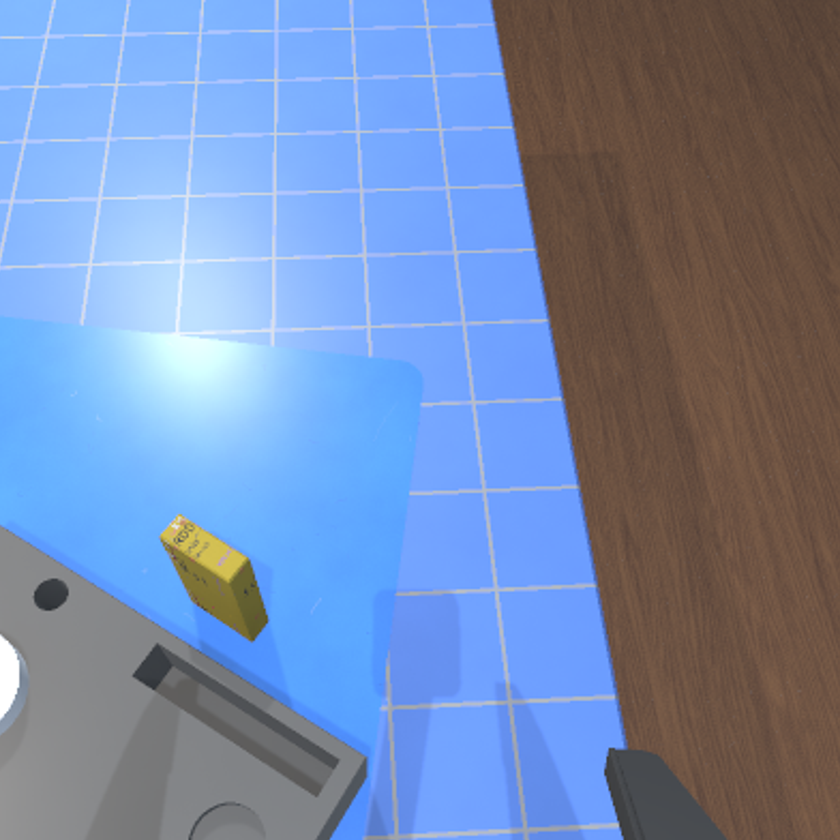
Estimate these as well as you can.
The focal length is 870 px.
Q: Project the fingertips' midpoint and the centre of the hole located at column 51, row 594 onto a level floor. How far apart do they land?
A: 6.1 inches.
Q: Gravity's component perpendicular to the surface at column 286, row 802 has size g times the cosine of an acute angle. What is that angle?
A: 0 deg.
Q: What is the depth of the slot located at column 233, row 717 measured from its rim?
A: 1.2 inches.
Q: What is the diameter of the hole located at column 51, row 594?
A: 0.6 inches.
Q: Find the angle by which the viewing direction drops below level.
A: 57 deg.
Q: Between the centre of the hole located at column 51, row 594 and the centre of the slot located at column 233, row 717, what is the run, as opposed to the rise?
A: 3.7 inches.
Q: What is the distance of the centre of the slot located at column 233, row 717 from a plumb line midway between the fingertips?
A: 2.6 inches.
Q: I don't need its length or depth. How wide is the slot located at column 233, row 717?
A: 0.6 inches.
